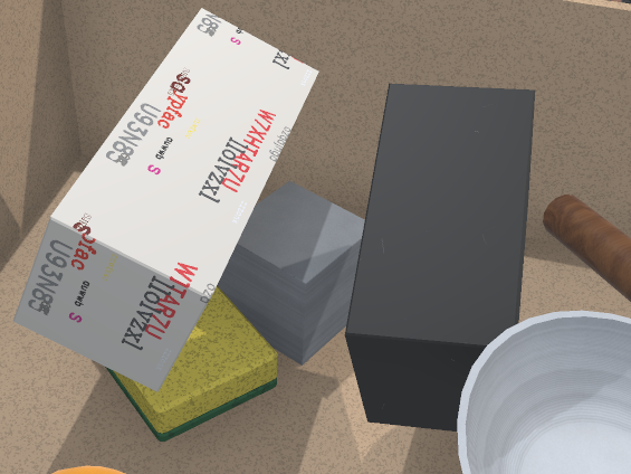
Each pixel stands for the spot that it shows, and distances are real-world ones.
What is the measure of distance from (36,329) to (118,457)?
0.298 feet

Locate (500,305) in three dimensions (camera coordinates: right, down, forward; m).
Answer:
(0.072, 0.027, 0.392)

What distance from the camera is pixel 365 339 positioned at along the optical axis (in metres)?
0.396

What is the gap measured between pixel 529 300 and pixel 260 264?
0.176m

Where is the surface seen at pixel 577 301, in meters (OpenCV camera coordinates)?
(0.159, 0.039, 0.611)

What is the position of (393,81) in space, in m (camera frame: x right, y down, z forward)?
(0.047, -0.093, 0.607)

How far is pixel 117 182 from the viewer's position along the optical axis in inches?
17.32

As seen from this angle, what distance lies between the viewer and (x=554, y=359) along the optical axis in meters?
0.392

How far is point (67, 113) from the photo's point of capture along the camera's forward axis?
66.8cm

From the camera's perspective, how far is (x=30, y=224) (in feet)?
2.114

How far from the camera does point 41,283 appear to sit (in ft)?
1.434

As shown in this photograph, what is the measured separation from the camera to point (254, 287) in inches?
21.78

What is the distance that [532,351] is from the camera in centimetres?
38.5

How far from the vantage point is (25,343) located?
0.566 m
